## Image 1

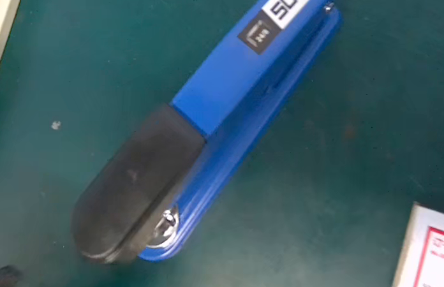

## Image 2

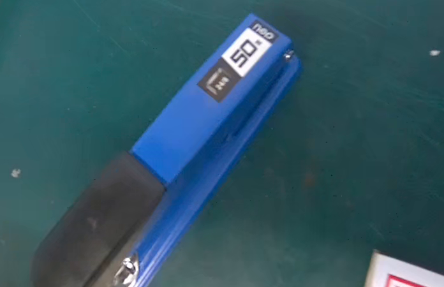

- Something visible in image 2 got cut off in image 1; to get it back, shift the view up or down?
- up
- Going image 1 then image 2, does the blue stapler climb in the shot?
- no
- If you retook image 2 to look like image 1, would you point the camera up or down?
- down
